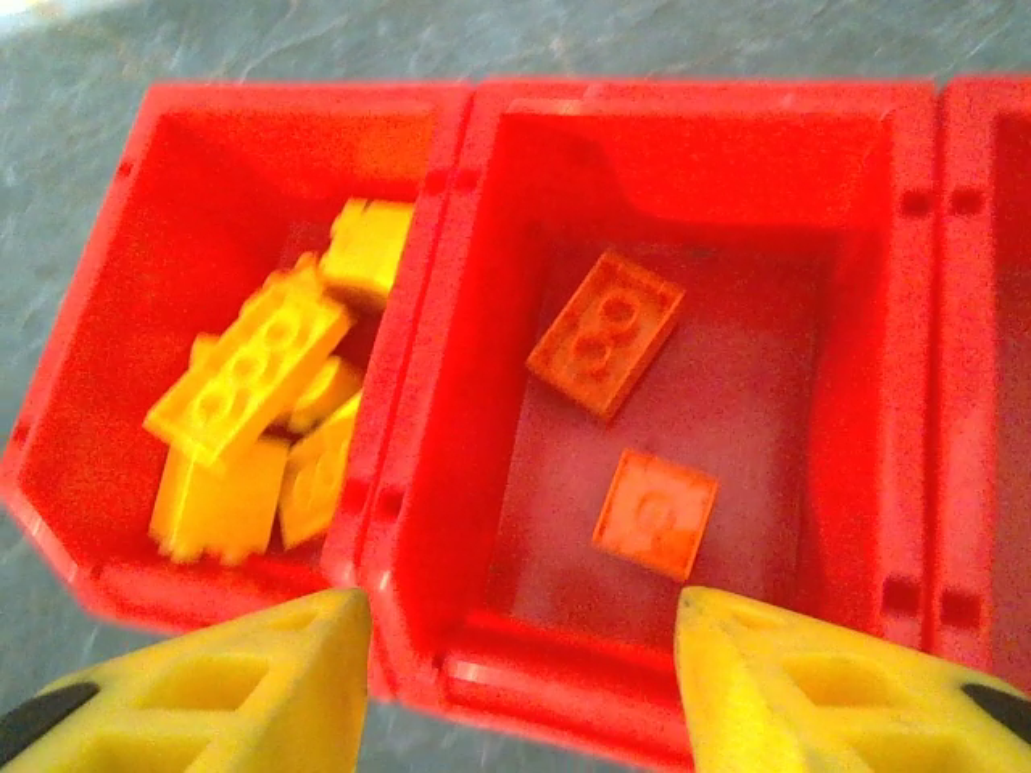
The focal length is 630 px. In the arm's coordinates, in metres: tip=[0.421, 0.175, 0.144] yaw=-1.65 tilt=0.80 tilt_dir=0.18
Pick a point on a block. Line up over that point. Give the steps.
Block: pixel (603, 338)
Where the gripper would land: (619, 600)
Error right in the image ≈ 0.000 m
Error up in the image ≈ 0.083 m
Image right, in the arm's axes = (cos(yaw), sin(yaw)) = (cos(-1.65), sin(-1.65)) = (-0.079, -0.997)
Image up, in the arm's axes = (-sin(yaw), cos(yaw)) = (0.997, -0.079)
Move = error right × image right + error up × image up = 0.000 × (-0.079, -0.997) + 0.083 × (0.997, -0.079) = (0.083, -0.007) m
Goal = tip + move = (0.421, 0.175) + (0.083, -0.007) = (0.504, 0.168) m
Length of the move = √(0.083² + (-0.007)²) = 0.083 m
Already lined up (within 0.02 m)? 0.083 ≥ 0.02, so no
